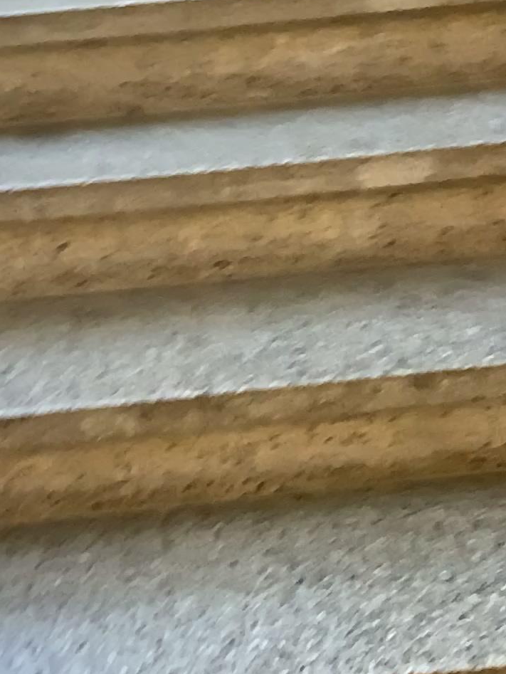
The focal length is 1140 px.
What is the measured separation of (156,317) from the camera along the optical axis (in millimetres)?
1472

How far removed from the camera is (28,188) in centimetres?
149

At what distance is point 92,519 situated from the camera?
1352 mm

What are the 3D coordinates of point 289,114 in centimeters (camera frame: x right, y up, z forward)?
(6, 33, 171)

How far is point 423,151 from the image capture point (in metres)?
1.50

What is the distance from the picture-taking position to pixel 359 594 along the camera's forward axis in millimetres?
1168

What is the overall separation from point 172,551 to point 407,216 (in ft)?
1.88

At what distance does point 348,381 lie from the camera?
50.1 inches

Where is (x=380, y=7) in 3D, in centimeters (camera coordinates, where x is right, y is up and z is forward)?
(19, 49, 172)

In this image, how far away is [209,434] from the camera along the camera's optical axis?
133cm

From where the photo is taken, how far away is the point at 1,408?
1.29 m

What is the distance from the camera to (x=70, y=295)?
157 centimetres

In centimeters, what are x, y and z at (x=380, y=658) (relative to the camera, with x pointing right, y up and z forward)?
(12, -31, 108)
